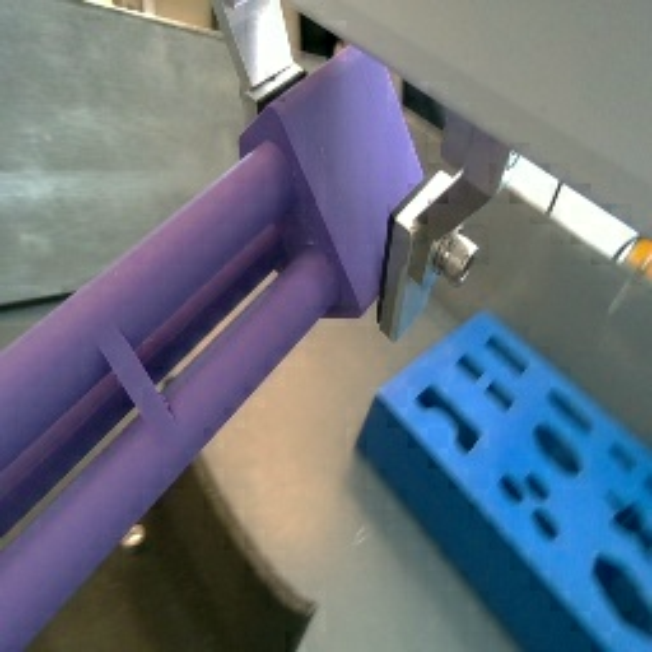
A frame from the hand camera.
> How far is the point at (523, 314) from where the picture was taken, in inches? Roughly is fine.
about 19 inches
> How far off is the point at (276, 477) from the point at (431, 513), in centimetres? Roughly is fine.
about 12 centimetres
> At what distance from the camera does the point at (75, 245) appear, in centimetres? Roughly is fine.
about 34 centimetres
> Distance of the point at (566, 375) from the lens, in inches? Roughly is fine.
about 18 inches
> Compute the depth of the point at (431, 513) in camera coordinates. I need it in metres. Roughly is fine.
about 0.30 metres
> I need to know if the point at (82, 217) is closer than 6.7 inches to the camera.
nope
